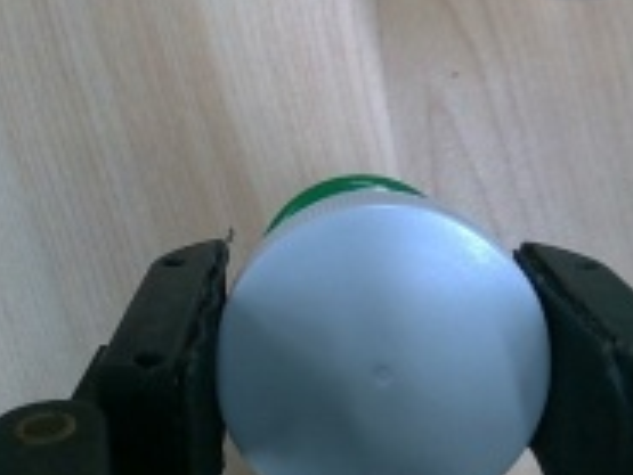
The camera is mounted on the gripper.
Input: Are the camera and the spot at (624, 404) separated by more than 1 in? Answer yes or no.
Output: Yes.
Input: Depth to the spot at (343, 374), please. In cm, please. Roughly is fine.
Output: Approximately 8 cm.
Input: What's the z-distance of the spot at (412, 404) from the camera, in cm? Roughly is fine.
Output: Approximately 8 cm.
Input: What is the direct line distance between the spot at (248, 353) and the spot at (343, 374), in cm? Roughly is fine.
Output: Approximately 1 cm.
